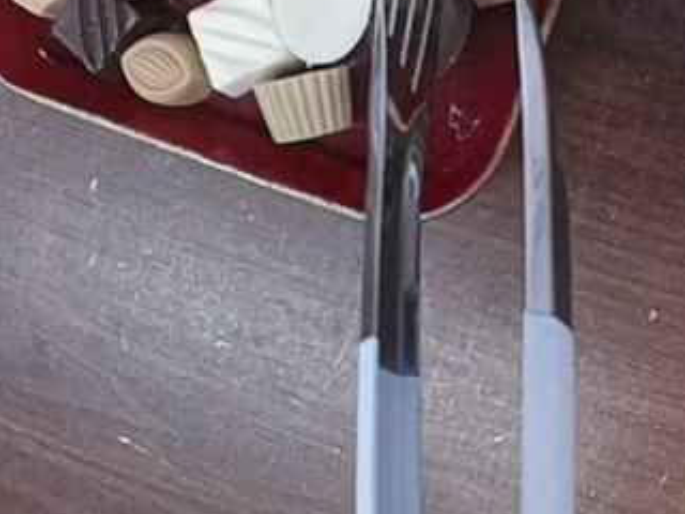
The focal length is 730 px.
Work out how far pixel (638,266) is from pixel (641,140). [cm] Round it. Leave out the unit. 3
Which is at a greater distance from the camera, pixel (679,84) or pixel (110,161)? pixel (110,161)
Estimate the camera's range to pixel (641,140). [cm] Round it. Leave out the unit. 18
